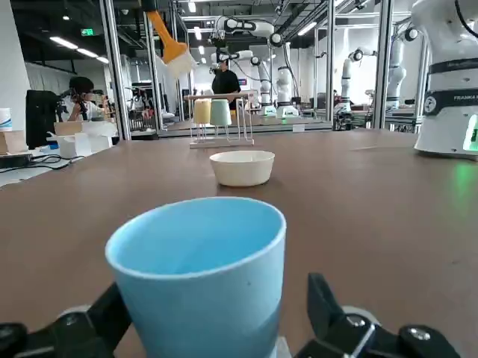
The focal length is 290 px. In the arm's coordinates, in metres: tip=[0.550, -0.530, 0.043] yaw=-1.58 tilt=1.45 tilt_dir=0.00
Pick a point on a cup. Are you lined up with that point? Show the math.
Cup: at (197, 275)
Going straight down, the gripper lands at: (224, 276)
Error right in the picture ≈ -0.003 m
Error up in the picture ≈ -0.053 m
Picture right, in the arm's axes = (cos(yaw), sin(yaw)) = (cos(-1.58), sin(-1.58)) = (-0.009, -1.000)
Picture up, in the arm's axes = (-sin(yaw), cos(yaw)) = (1.000, -0.009)
Move = error right * picture right + error up * picture up = -0.003 * (-0.009, -1.000) + (-0.053) * (1.000, -0.009) = (-0.053, 0.003) m
New position = tip + move = (0.550, -0.530) + (-0.053, 0.003) = (0.497, -0.527) m
Length of the move = sqrt((-0.053)^2 + 0.003^2) = 0.053 m
Lined up (within 0.02 m)? 0.053 >= 0.02, so no
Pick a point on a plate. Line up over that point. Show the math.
Plate: at (240, 166)
Going straight down, the gripper lands at: (224, 276)
Error right in the picture ≈ 0.003 m
Error up in the picture ≈ 0.334 m
Picture right, in the arm's axes = (cos(yaw), sin(yaw)) = (cos(-1.58), sin(-1.58)) = (-0.009, -1.000)
Picture up, in the arm's axes = (-sin(yaw), cos(yaw)) = (1.000, -0.009)
Move = error right * picture right + error up * picture up = 0.003 * (-0.009, -1.000) + 0.334 * (1.000, -0.009) = (0.334, -0.006) m
New position = tip + move = (0.550, -0.530) + (0.334, -0.006) = (0.884, -0.536) m
Length of the move = sqrt(0.334^2 + (-0.006)^2) = 0.334 m
Already lined up (within 0.02 m)? 0.334 >= 0.02, so no
